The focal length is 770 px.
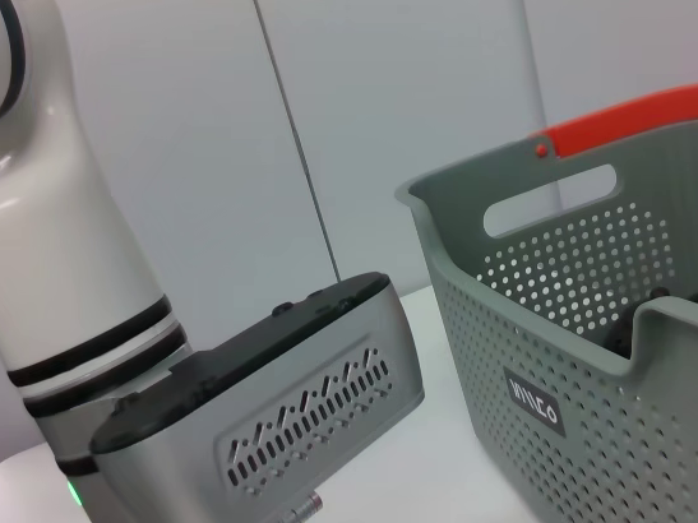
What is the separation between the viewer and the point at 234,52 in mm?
742

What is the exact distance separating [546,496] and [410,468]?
0.142 m

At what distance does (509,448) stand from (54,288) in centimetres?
29.5

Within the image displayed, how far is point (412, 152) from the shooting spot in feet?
2.718

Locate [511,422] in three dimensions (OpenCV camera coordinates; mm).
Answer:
(92, 92, 441)

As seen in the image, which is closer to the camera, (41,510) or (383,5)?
(41,510)

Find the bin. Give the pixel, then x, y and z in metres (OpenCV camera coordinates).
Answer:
(611, 373), at (0.102, 0.043, 0.300)

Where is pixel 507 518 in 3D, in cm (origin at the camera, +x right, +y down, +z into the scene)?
(9.7, 15.7, 47.4)

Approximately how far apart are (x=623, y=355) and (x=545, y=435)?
0.552 ft

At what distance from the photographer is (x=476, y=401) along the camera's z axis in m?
0.506

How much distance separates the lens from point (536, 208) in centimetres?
89.4

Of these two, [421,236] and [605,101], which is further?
[605,101]

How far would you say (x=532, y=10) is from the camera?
81.0cm

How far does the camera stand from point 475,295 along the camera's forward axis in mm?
405

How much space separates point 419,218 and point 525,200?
45.9cm

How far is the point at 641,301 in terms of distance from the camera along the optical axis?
22.95 inches

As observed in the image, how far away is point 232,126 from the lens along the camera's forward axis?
765 mm
